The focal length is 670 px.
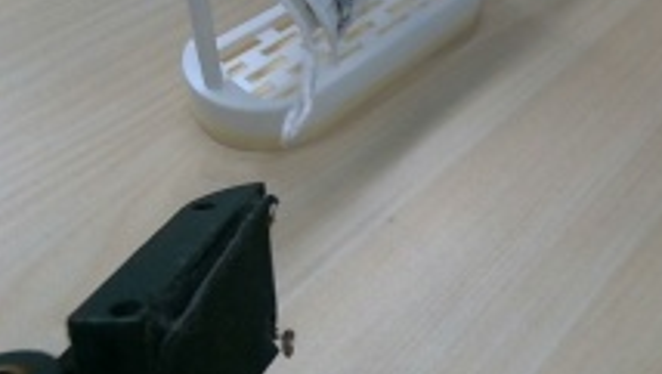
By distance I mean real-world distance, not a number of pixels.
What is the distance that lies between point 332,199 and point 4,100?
5.87 inches

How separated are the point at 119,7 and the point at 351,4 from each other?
15.7 cm

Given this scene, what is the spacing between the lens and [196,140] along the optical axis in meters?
0.295

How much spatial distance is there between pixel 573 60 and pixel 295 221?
16.5 centimetres

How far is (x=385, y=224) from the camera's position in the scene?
0.263 meters

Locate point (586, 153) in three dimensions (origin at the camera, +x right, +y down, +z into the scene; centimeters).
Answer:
(11.2, -1.5, 28.2)

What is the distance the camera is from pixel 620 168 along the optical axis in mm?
276

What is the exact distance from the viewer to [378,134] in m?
0.293

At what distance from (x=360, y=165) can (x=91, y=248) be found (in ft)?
0.342

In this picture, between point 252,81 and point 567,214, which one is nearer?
point 567,214

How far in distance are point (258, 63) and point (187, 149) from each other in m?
0.050

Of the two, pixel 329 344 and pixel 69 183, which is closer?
pixel 329 344

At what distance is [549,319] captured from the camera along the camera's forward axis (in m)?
0.232

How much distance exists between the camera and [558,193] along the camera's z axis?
26.9cm

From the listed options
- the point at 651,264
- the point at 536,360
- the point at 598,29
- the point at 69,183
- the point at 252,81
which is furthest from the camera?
the point at 598,29

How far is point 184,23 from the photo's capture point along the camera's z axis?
1.132 feet

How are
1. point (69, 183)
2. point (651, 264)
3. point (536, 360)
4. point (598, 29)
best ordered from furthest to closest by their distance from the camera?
point (598, 29)
point (69, 183)
point (651, 264)
point (536, 360)

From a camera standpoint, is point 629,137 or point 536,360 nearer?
point 536,360

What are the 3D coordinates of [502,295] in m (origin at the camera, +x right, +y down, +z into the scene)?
(0.063, 0.040, 0.240)

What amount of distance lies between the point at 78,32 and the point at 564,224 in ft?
0.795

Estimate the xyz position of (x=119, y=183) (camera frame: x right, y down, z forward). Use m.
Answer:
(-0.080, -0.001, 0.281)

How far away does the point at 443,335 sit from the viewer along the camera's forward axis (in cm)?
23.2

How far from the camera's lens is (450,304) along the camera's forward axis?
23.9 centimetres
